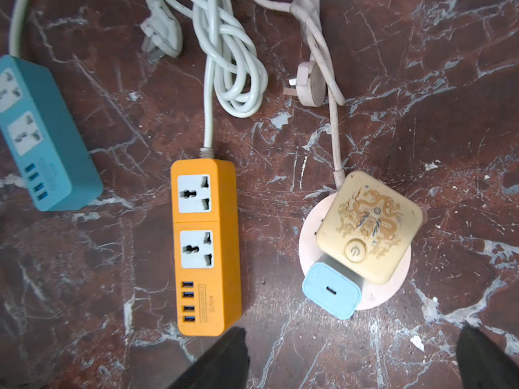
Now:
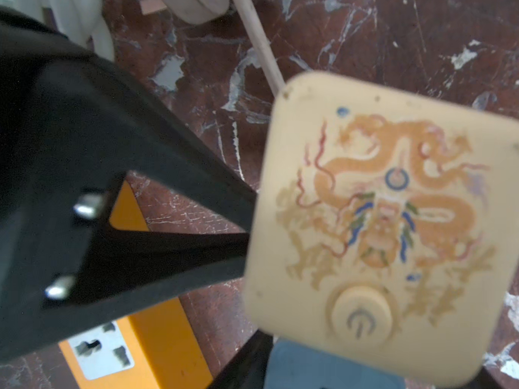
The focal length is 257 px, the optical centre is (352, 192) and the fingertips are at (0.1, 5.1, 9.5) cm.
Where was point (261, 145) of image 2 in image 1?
[316, 173]
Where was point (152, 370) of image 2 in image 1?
[221, 273]
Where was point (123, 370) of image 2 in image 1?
[205, 268]
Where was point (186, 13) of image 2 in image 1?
[305, 103]
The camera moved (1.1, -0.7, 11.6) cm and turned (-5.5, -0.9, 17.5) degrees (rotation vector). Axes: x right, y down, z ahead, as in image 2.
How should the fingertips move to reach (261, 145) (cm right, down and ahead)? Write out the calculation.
Same point in image 1: (316, 173)
Lens distortion: small
With the camera's turn undone = (316, 173) rotated by (5.5, 0.9, -17.5) degrees = (312, 160)
Disparity in x = 312 − 261 = 51 px
Pixels from centre = 312 − 352 = -40 px
Depth = (focal length × move right − pixels from centre × move ahead) ÷ disparity = (257 × 1.1 − (-40) × 11.6) ÷ 51 = (282.7 − (-464)) ÷ 51 = 746.7 ÷ 51 = 14.6 cm
Right of the camera ≈ -5.2 cm
Down from the camera ≈ -2.5 cm
From the fingertips = (right, down, depth) − fingertips = (-5.2, -2.5, 14.6) − (0.1, 5.1, 9.5) = (-5.3, -7.6, 5.1) cm
Between the fingers? no
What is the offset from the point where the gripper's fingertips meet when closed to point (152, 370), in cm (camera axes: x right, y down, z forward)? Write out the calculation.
Same point in image 1: (221, 273)
Lens distortion: small
With the camera's turn undone = (221, 273) rotated by (5.5, 0.9, -17.5) degrees = (256, 280)
Disparity in x = 256 − 152 = 104 px
Pixels from centre = 256 − 352 = -96 px
Depth = (focal length × move right − pixels from centre × move ahead) ÷ disparity = (257 × 1.1 − (-96) × 11.6) ÷ 104 = (282.7 − (-1113.6)) ÷ 104 = 1396.3 ÷ 104 = 13.4 cm
Right of the camera ≈ -10.5 cm
Down from the camera ≈ 8.7 cm
From the fingertips = (right, down, depth) − fingertips = (-10.5, 8.7, 13.4) − (0.1, 5.1, 9.5) = (-10.6, 3.6, 3.9) cm
Between the fingers? no
